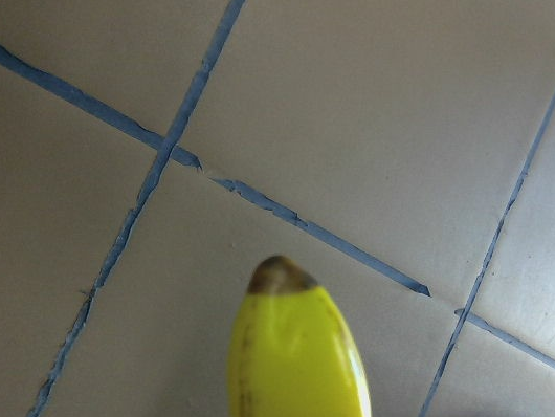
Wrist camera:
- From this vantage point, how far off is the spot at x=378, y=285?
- Estimated at 0.468 meters.
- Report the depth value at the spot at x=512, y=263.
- That's 0.590 meters.
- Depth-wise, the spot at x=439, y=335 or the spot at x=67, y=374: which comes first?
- The spot at x=67, y=374 is nearer.
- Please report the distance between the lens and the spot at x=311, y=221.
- The depth is 0.410 meters.
